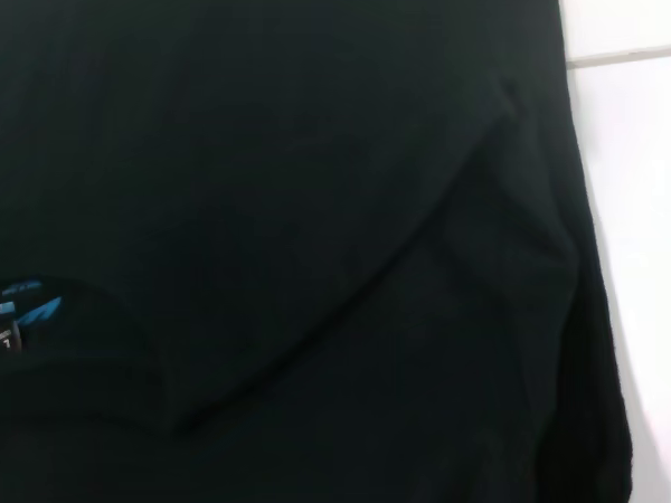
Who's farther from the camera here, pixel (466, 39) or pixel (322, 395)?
pixel (466, 39)

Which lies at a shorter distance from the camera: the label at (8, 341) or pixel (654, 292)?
pixel (654, 292)

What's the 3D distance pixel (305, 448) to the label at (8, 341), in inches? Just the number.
6

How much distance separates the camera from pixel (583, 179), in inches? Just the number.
10

